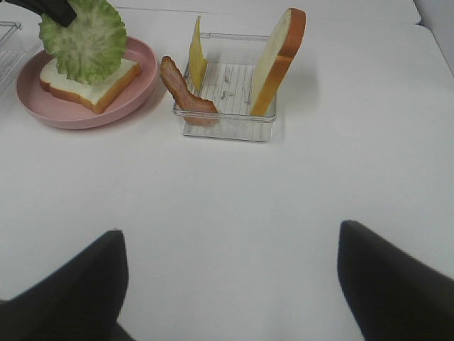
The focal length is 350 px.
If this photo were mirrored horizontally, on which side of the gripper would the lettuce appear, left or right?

right

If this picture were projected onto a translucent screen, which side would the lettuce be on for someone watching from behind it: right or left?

right

